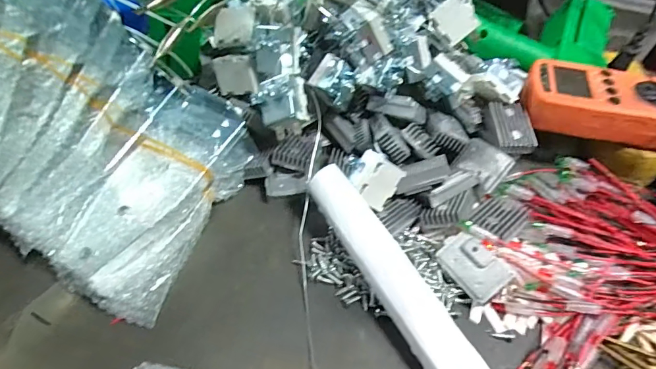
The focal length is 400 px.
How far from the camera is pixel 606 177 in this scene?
31.9 centimetres

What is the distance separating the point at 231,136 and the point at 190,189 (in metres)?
0.051

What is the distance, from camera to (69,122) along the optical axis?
0.275 metres

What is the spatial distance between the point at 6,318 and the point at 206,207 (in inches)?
5.59

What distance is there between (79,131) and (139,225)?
0.083 metres

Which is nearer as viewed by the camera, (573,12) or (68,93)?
(68,93)

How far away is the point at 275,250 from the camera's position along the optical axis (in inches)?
11.92

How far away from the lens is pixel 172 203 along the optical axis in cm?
28.0

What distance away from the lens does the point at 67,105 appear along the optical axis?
0.272 meters

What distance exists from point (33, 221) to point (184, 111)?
12.5 centimetres

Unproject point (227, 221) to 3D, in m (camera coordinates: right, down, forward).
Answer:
(-0.080, 0.029, 0.317)

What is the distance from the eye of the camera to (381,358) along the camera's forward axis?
0.251 metres

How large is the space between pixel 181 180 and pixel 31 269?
0.391 ft

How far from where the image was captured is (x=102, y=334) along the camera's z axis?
0.845 feet

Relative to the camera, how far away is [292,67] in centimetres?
32.0

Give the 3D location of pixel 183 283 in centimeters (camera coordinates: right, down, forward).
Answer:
(-10.1, 6.9, 27.8)

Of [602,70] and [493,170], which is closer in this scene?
[493,170]

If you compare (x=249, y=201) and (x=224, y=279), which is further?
(x=249, y=201)

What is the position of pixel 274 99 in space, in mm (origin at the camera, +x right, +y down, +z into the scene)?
(-41, -65, 302)

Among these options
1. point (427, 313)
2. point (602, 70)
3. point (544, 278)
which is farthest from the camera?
point (602, 70)

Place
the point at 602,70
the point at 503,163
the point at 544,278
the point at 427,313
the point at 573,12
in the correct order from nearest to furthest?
the point at 427,313
the point at 544,278
the point at 503,163
the point at 602,70
the point at 573,12

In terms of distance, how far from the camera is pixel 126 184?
28.7cm

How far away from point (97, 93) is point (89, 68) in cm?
2.0
